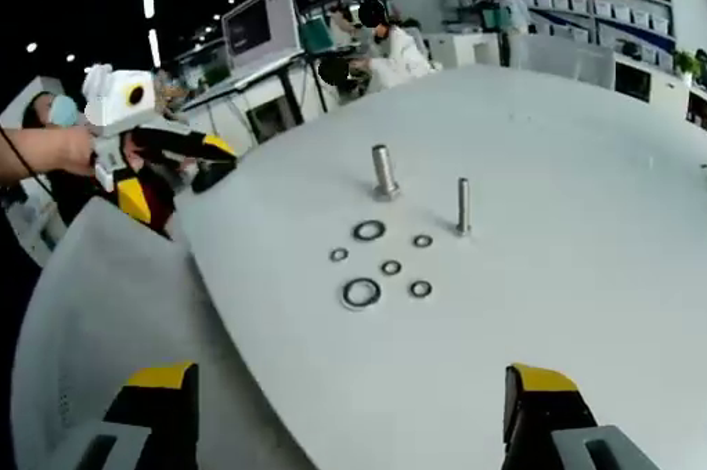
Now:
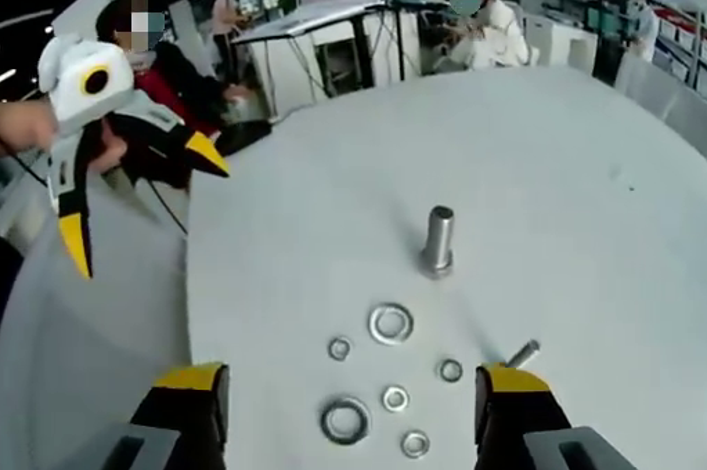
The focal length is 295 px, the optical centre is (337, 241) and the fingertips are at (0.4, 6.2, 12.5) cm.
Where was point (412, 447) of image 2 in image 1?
[420, 292]
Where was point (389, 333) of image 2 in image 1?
[370, 236]
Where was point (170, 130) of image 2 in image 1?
[188, 134]
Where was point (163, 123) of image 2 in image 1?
[181, 130]
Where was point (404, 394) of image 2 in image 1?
[398, 264]
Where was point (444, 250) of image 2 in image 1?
[391, 179]
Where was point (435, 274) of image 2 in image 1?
[389, 196]
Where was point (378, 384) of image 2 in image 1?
[376, 265]
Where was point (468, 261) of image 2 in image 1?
[412, 186]
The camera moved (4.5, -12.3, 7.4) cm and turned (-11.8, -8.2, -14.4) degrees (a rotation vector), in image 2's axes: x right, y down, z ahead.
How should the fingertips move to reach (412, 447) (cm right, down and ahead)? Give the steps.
Match in image 1: (420, 292)
Lens distortion: too large to triangulate
Depth by eye ~ 15.6 cm
Right of the camera ~ 5.0 cm
Down from the camera ~ 13.6 cm
From the fingertips = (right, down, depth) - fingertips = (5.0, 13.6, 15.6) - (0.4, 6.2, 12.5) = (4.6, 7.4, 3.1) cm
Would the fingertips close on that exact spot? no
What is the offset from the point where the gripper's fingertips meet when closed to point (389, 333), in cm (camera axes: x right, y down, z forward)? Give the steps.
Match in image 1: (370, 236)
Lens distortion: small
Without the rotation = (370, 236) rotated by (11.8, 8.2, 14.4) degrees = (423, 188)
Shift in y = 188 - 333 = -145 px
Pixels from centre = 188 - 241 = -53 px
Depth = (focal length * move down - pixels from centre * move ahead) / shift = (295 * (-12.3) - (-53) * 7.4) / (-145) = (-3628.5 - (-392.2)) / (-145) = -3236.3 / (-145) = 22.3 cm
Right of the camera ~ 4.0 cm
Down from the camera ~ 7.3 cm
From the fingertips = (right, down, depth) - fingertips = (4.0, 7.3, 22.3) - (0.4, 6.2, 12.5) = (3.6, 1.1, 9.8) cm
Would the fingertips close on that exact spot? no
